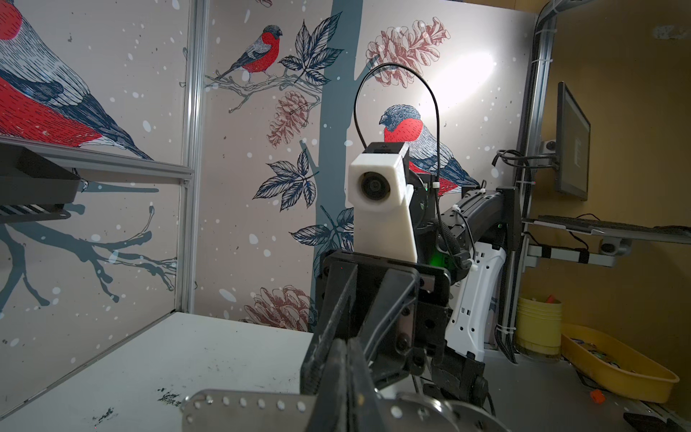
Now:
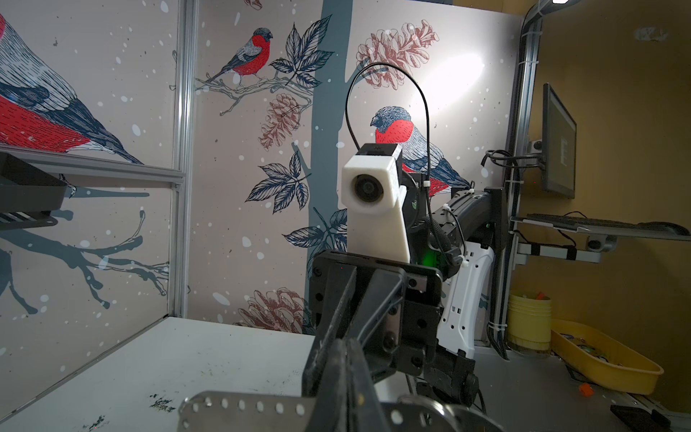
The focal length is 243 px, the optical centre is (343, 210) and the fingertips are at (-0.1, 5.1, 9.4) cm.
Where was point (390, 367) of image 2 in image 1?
[403, 369]
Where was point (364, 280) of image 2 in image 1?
[375, 280]
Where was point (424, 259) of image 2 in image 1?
[432, 259]
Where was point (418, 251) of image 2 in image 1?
[426, 251]
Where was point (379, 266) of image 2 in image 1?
[391, 266]
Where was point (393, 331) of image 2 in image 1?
[406, 332]
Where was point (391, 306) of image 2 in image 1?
[404, 306]
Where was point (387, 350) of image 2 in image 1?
[400, 352]
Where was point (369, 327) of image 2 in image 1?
[382, 327]
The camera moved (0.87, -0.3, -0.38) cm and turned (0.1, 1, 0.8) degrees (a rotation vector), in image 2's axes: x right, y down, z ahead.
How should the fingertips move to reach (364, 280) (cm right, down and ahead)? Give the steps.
In image 1: (375, 280)
Lens distortion: small
Without the rotation = (375, 280) rotated by (-0.1, -1, -0.8) degrees = (372, 280)
Parallax in x = 372 - 364 = 8 px, too small to triangulate
Depth by eye ≈ 17.8 cm
Right of the camera ≈ 1.5 cm
Down from the camera ≈ 4.8 cm
From the fingertips = (right, down, depth) - fingertips = (1.5, 4.8, 17.8) - (-0.1, 5.1, 9.4) = (1.6, -0.3, 8.4) cm
Between the fingers? no
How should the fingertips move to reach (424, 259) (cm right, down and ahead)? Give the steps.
In image 1: (432, 259)
Lens distortion: small
Without the rotation = (432, 259) rotated by (-0.1, -1, -0.8) degrees = (428, 258)
Parallax in x = 428 - 424 = 4 px, too small to triangulate
Depth by eye ≈ 28.5 cm
Right of the camera ≈ 9.5 cm
Down from the camera ≈ 5.3 cm
From the fingertips = (right, down, depth) - fingertips = (9.5, 5.3, 28.5) - (-0.1, 5.1, 9.4) = (9.6, 0.2, 19.1) cm
Between the fingers? no
